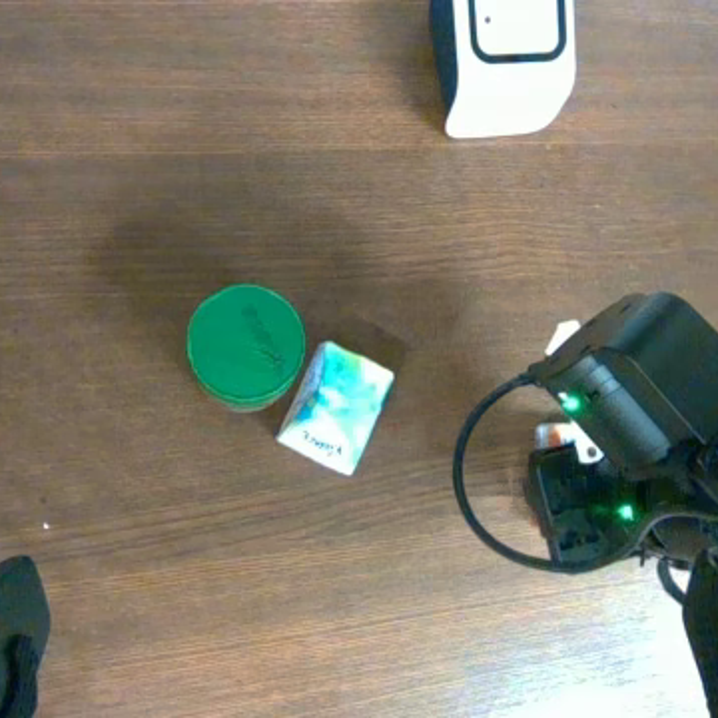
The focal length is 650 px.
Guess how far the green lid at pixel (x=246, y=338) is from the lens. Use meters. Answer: Around 0.36 meters.
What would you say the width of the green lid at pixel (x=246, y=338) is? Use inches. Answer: Around 3 inches.
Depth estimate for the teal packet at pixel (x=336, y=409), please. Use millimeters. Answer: Around 417 millimeters.
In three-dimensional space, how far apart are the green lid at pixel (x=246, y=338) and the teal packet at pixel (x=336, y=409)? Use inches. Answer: Around 3 inches.
